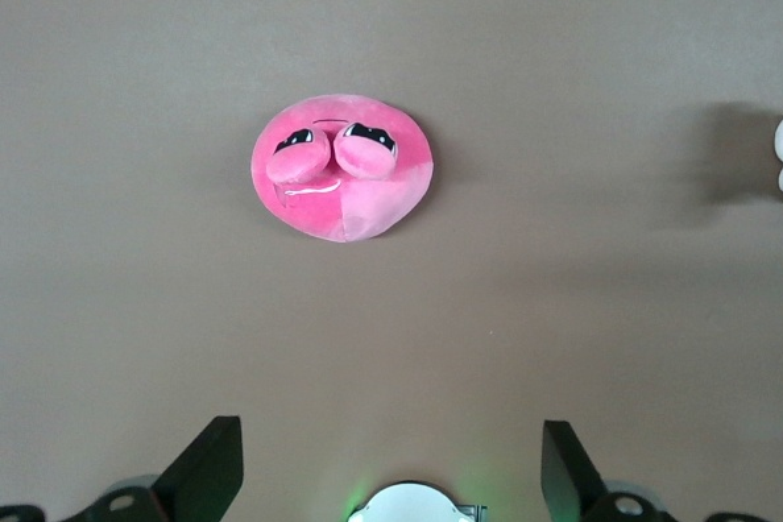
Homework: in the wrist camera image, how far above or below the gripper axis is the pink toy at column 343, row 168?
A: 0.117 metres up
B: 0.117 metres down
A
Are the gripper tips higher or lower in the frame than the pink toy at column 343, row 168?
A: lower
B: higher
A
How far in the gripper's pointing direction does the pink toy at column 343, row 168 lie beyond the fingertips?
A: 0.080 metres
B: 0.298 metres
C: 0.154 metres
B
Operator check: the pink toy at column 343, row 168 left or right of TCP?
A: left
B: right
A
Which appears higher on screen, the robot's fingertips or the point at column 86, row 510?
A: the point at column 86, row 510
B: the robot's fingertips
B
